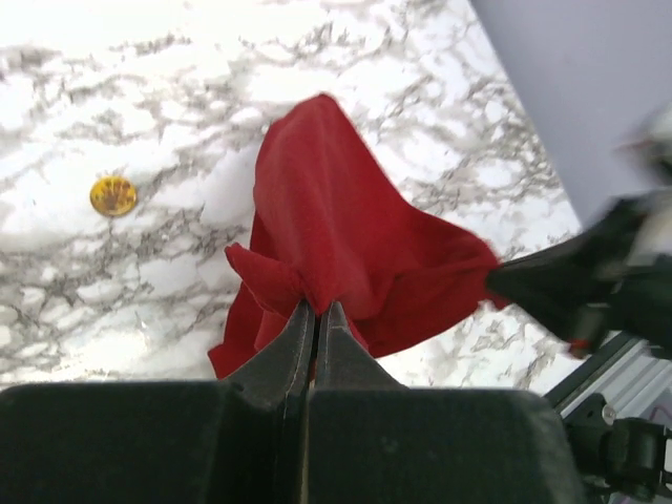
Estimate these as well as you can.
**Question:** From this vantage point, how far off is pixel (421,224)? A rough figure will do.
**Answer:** About 43 cm.

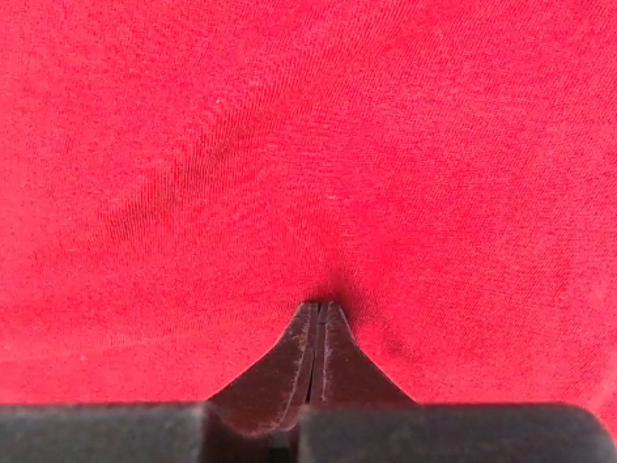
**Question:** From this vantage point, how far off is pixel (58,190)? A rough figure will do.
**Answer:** About 14 cm.

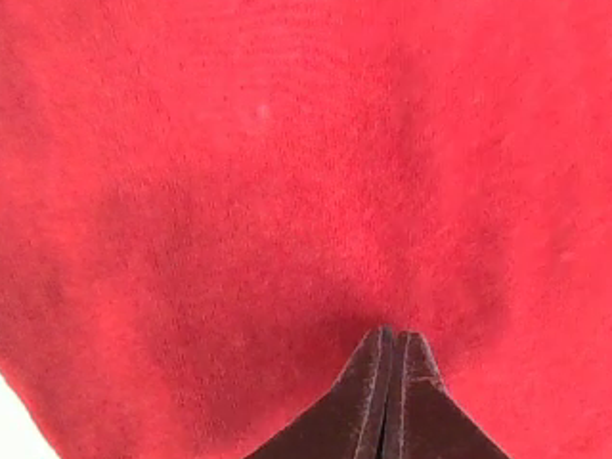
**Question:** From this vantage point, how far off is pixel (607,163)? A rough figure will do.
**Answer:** About 14 cm.

